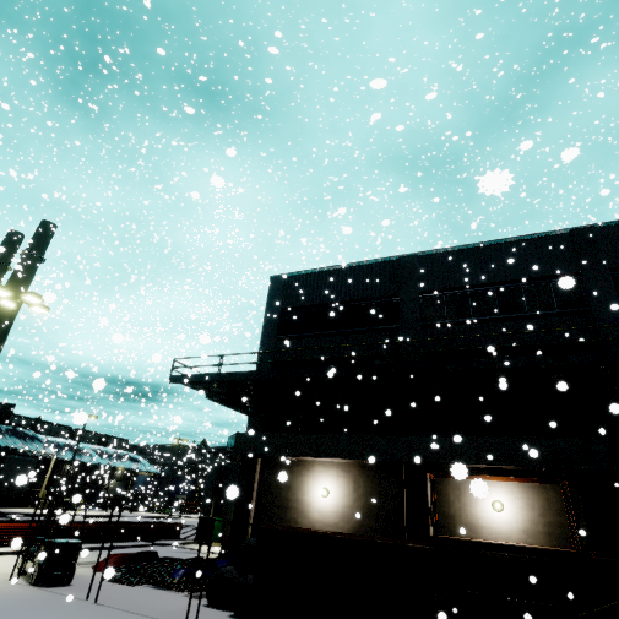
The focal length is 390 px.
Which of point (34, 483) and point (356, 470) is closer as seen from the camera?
point (356, 470)

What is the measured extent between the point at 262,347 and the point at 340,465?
7.61 metres

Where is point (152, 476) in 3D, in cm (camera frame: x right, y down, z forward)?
(-2708, 2876, 6979)

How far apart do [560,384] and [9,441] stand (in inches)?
2122

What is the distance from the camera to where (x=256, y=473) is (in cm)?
1923

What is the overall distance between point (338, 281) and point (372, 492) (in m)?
10.8

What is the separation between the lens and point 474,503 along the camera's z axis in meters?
15.3

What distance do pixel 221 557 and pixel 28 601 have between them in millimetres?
9132

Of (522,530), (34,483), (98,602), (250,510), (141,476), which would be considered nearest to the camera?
(98,602)

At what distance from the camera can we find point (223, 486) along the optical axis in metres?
28.6

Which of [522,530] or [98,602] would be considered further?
[522,530]

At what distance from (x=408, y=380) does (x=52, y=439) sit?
6076cm

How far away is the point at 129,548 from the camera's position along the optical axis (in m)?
21.8

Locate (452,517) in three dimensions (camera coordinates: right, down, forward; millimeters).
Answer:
(5504, 7943, 15390)

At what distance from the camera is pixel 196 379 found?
1928cm

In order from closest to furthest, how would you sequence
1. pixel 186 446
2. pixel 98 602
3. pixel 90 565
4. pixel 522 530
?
pixel 98 602 < pixel 522 530 < pixel 90 565 < pixel 186 446

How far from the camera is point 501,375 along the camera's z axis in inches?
598

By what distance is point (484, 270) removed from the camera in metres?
19.1

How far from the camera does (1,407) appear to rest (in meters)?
47.9

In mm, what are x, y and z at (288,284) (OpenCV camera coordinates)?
(-1237, -1513, 23794)

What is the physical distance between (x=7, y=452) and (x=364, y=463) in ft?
163

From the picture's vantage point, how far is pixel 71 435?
214 feet

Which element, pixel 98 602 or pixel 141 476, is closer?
pixel 98 602
